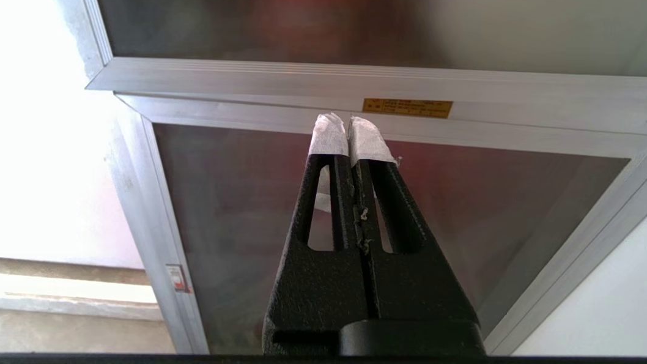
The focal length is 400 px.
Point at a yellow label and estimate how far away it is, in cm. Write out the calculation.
Position in the image: (413, 107)
Endpoints: (363, 106), (450, 109)
Apparent size = sqrt((450 - 363)**2 + (109 - 106)**2) = 87 px
Actual size ~ 8.7 cm
Distance = focal length * actual size / apparent size = 400 * 8.7 / 87 = 40.0 cm
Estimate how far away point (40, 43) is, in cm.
62.7
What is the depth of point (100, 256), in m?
1.032
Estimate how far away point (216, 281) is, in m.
0.658
